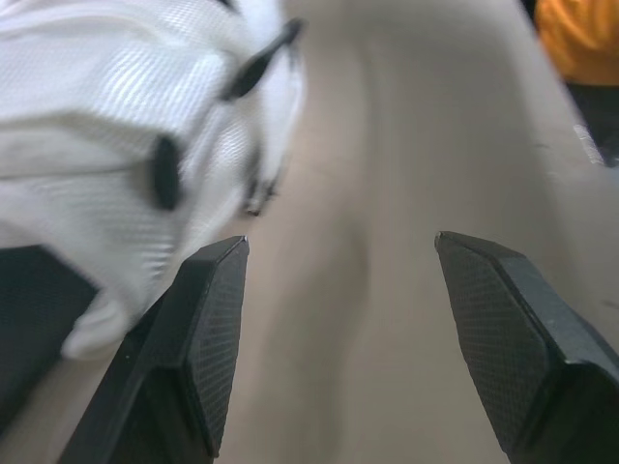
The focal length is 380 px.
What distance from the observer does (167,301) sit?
66 millimetres

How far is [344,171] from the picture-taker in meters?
0.173

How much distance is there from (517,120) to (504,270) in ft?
0.556

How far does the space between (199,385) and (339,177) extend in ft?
0.404

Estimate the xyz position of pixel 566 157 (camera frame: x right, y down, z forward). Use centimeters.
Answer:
(12.2, -3.6, 18.1)

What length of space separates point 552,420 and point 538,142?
16.8 centimetres

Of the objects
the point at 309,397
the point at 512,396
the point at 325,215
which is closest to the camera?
the point at 512,396

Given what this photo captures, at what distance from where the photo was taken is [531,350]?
61 millimetres

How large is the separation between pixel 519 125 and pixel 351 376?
0.166 metres

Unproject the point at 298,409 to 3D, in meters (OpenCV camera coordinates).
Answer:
(-0.004, 0.052, 0.112)

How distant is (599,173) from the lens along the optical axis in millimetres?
172

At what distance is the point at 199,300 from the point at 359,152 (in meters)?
0.132

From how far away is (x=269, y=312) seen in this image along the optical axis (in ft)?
0.425

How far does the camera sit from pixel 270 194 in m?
0.159

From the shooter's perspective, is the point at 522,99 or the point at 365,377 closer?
the point at 365,377

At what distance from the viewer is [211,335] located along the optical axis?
0.068 metres

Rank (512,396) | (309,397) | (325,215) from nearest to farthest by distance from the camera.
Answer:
(512,396) < (309,397) < (325,215)

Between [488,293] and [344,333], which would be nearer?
[488,293]

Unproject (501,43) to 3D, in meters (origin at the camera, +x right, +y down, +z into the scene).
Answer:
(0.117, -0.117, 0.232)

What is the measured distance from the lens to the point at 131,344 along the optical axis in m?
0.061

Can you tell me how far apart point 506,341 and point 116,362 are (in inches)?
2.60

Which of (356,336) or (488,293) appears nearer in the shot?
(488,293)

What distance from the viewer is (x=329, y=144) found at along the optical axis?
7.14 inches
